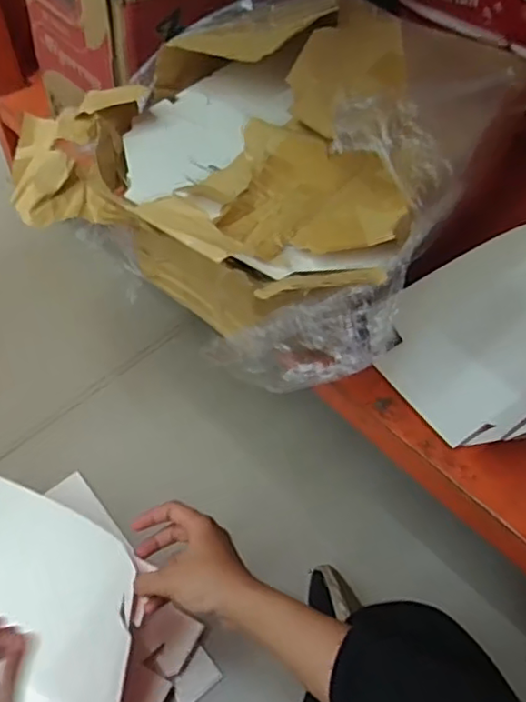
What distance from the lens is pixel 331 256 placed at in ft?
1.65

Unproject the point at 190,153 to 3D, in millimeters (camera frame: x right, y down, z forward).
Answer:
(-69, -188, 590)

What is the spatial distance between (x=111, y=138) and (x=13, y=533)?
0.41 meters

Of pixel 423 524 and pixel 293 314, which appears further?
pixel 423 524

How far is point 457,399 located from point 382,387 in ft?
0.24

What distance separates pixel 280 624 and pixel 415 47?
53.3 centimetres

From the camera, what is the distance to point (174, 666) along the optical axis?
2.100 feet

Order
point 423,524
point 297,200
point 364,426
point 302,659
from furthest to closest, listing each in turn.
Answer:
point 423,524
point 364,426
point 297,200
point 302,659

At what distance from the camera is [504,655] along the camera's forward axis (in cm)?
67.3

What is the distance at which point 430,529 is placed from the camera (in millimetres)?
717

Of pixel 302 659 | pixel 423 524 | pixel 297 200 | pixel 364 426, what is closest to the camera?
pixel 302 659

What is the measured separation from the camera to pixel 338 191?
0.54m

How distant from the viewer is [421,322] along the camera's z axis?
62.1 centimetres

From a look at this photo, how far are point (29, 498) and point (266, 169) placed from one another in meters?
0.41

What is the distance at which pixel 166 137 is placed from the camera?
0.60 meters

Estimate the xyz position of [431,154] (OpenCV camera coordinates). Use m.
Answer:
(0.134, -0.156, 0.500)

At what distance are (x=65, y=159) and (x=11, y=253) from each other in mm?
467

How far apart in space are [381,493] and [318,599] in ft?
0.52

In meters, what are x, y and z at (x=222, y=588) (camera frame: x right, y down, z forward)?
(-0.032, 0.182, 0.490)

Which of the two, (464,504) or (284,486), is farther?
(284,486)

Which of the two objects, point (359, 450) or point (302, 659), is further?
point (359, 450)

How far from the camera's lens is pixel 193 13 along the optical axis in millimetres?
624

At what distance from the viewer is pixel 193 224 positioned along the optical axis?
48.1cm
